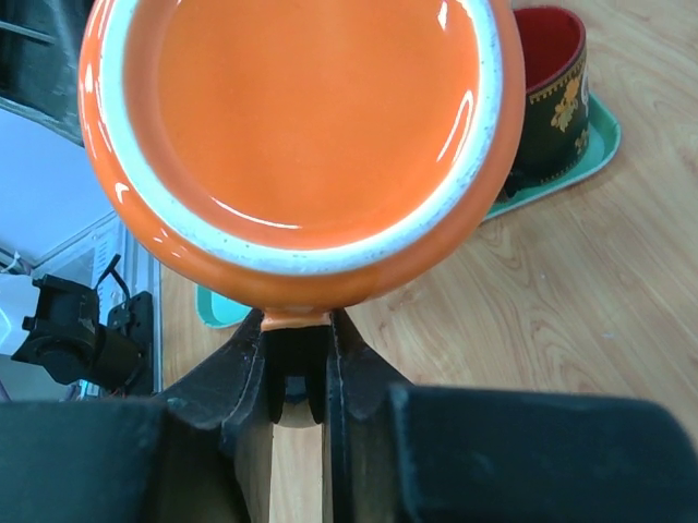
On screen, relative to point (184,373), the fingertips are higher.
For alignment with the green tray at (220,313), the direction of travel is left.
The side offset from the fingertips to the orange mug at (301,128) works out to 0.7 centimeters to the right.
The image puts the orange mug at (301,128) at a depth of 10.0 centimeters.
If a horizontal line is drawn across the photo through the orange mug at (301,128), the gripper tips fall below it.
